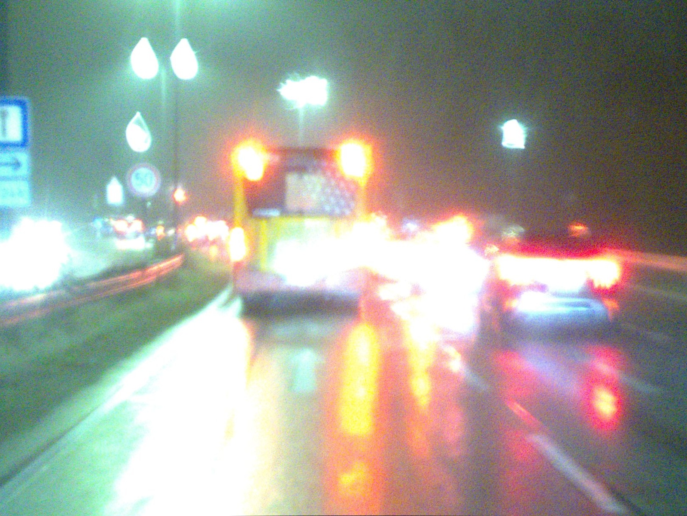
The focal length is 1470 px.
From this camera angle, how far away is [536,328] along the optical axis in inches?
819

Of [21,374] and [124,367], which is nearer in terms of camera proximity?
[21,374]

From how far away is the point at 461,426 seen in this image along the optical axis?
39.5ft

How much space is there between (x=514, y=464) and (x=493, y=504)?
61.6 inches

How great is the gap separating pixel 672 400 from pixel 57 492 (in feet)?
23.1

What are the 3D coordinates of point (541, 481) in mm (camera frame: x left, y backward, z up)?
(-1238, -9215, -1391)

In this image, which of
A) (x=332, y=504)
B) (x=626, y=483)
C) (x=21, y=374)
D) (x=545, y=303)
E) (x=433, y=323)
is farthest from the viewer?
(x=433, y=323)

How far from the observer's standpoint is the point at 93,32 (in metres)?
17.5

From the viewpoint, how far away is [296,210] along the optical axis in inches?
1065

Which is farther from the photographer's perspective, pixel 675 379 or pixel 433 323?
pixel 433 323

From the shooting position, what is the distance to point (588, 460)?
399 inches

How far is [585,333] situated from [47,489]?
12973 mm

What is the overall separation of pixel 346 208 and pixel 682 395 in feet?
44.8

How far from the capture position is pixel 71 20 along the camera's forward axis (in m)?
17.5

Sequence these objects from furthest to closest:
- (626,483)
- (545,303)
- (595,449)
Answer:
1. (545,303)
2. (595,449)
3. (626,483)

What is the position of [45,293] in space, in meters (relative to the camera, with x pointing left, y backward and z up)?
(3.99, -19.73, -0.47)

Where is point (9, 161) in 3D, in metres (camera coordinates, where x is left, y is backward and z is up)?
(3.96, -17.43, 1.13)

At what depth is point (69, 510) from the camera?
8.30 metres

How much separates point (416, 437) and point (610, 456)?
64.8 inches

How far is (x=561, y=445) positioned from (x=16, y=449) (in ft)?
13.2

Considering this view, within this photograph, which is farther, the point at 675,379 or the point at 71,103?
the point at 71,103

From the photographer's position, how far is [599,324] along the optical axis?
2080 centimetres

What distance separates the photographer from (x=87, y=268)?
57.7 feet
